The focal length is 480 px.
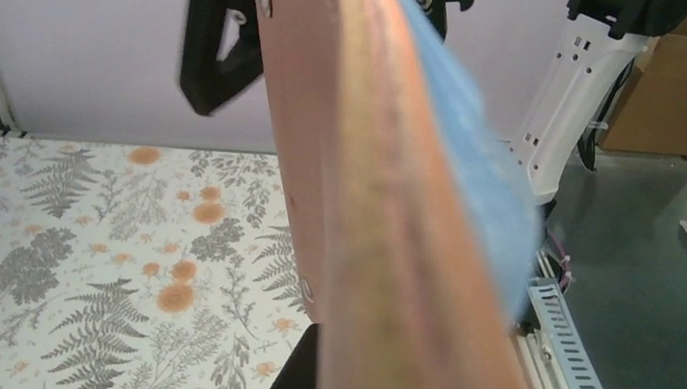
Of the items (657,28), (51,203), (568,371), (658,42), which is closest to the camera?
(657,28)

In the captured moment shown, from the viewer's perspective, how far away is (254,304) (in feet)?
1.871

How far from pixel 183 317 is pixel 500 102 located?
62.0 cm

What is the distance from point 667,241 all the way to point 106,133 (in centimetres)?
93.7

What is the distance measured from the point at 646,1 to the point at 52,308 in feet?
2.149

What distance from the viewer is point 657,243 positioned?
71.4cm

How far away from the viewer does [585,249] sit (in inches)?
27.15

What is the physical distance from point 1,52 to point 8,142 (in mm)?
141

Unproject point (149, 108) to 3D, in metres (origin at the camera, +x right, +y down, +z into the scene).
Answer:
(-0.332, -0.148, 0.817)

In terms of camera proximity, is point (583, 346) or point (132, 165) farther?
point (132, 165)

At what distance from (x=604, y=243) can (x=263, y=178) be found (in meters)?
0.522

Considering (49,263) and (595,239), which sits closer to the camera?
(49,263)

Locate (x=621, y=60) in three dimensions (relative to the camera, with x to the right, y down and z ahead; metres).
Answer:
(0.245, -0.118, 0.413)

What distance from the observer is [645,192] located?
2.658 feet

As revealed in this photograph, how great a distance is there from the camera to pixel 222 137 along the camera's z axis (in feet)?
2.823

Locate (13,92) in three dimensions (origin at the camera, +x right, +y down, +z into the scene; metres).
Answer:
(-0.547, -0.169, 0.790)

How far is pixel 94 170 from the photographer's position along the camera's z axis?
723 mm

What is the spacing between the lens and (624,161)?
0.878 meters

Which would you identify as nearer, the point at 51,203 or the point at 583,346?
the point at 583,346

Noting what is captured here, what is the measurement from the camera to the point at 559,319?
1.931ft

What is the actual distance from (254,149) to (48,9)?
0.373 m

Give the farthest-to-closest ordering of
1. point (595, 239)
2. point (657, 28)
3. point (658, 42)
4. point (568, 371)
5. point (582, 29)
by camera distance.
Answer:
1. point (658, 42)
2. point (595, 239)
3. point (568, 371)
4. point (582, 29)
5. point (657, 28)

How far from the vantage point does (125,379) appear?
1.599 ft
